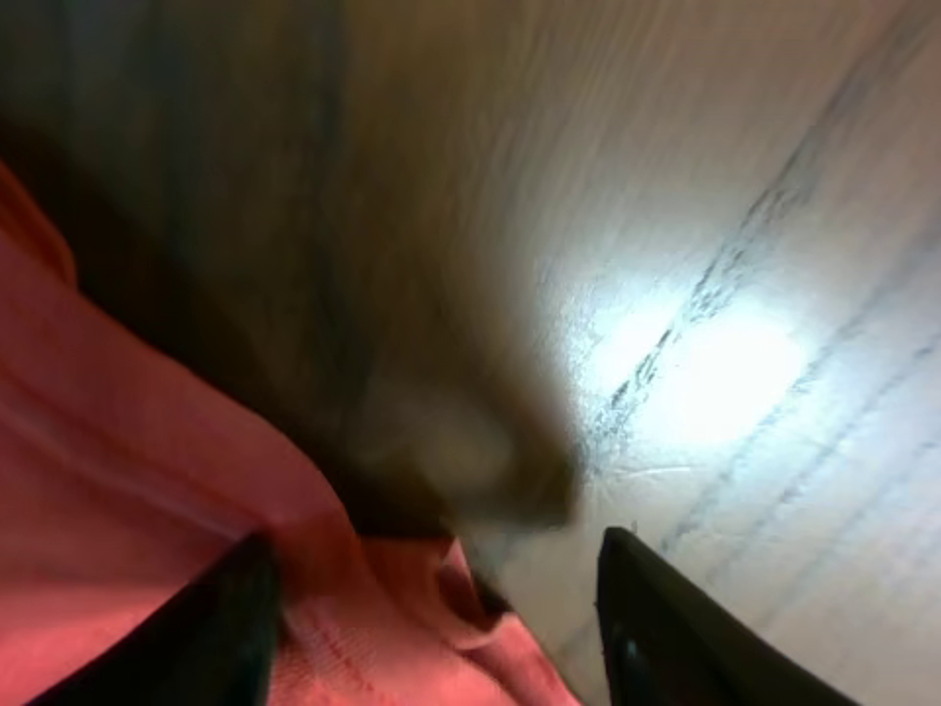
lateral gap from the fingertips to the red fabric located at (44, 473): 5 centimeters left.
